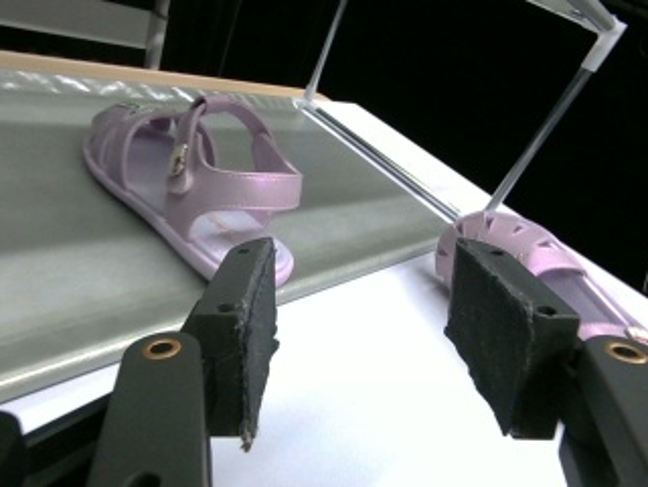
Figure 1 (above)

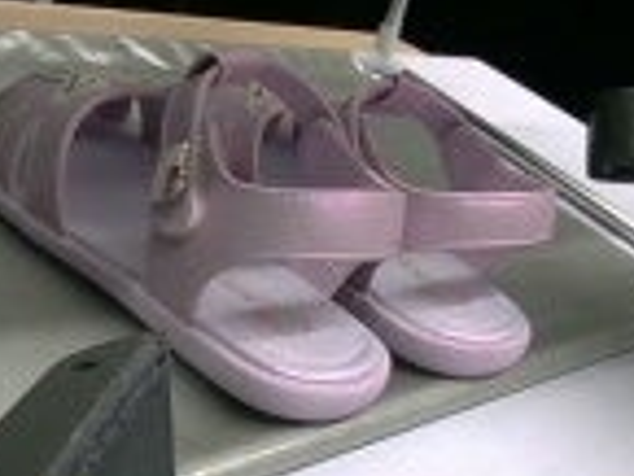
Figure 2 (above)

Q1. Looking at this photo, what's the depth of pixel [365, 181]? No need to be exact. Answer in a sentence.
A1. Seen from the camera, pixel [365, 181] lies at a depth of 28 cm.

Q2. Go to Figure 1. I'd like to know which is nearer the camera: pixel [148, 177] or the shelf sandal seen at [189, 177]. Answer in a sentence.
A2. Of the shelf sandal seen at [189, 177] and pixel [148, 177], the one nearer the lens is the shelf sandal seen at [189, 177].

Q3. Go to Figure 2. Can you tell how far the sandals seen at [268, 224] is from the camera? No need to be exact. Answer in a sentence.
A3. The distance from the camera to the sandals seen at [268, 224] is 24 cm.

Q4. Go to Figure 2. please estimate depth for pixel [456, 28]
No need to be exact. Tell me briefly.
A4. The camera's distance to pixel [456, 28] comes out to 165 cm.

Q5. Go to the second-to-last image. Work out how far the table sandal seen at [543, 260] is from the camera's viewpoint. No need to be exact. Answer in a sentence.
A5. The z-distance from the camera to the table sandal seen at [543, 260] is 26 cm.

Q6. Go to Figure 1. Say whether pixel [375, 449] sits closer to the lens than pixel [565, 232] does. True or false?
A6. True

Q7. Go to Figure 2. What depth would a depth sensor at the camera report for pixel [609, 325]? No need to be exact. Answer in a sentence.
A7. Seen from the camera, pixel [609, 325] lies at a depth of 37 cm.

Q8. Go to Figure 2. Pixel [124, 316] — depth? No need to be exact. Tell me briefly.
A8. Pixel [124, 316] is at a depth of 28 cm.

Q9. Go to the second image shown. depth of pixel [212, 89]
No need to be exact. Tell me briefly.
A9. The camera depth at pixel [212, 89] is 27 cm.

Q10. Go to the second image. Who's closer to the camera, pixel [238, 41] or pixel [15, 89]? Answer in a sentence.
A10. Looking at pixel [238, 41] and pixel [15, 89], the camera sits closer to pixel [15, 89].

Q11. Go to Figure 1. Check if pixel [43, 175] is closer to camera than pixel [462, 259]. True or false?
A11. False

